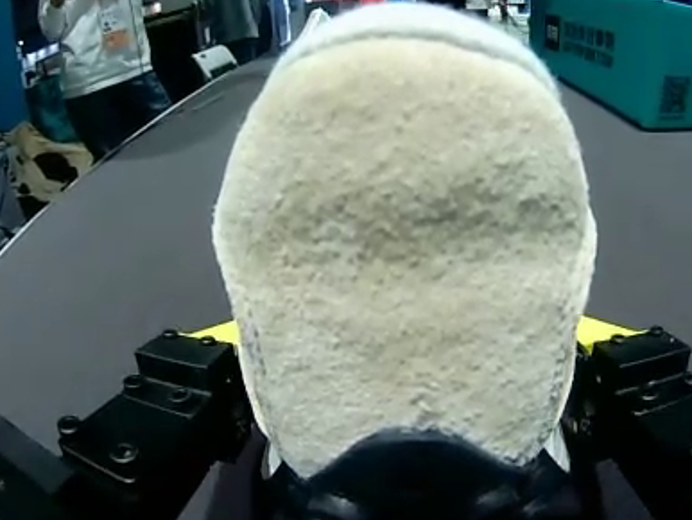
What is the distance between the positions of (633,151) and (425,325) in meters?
0.32

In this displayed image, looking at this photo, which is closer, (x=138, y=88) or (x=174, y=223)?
(x=174, y=223)

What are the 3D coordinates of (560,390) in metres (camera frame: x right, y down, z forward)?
(0.035, 0.025, 0.056)

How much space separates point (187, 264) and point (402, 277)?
0.624 ft

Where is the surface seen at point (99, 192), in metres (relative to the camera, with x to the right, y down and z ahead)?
(-0.249, -0.050, 0.318)

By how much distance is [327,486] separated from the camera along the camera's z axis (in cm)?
5.8

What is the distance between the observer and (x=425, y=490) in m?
0.05

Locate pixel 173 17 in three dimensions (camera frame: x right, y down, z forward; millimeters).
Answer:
(-1494, -1800, 2366)

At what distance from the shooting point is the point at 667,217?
0.17 meters

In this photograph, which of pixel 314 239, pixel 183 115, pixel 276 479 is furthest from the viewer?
pixel 183 115

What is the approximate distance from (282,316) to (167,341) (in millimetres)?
44

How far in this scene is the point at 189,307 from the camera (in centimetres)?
18.4

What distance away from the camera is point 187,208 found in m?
0.27

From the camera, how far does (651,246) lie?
16.1 cm

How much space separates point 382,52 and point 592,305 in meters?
0.15

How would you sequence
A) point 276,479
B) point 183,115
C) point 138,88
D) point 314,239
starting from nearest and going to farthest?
point 314,239 → point 276,479 → point 183,115 → point 138,88

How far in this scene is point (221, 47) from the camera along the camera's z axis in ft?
6.50

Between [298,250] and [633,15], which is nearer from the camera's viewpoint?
[298,250]

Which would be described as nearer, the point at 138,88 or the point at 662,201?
the point at 662,201

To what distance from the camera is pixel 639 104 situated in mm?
278

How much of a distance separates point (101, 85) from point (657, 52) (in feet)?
4.60

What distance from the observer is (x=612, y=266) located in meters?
0.16

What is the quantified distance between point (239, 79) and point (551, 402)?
0.77 meters
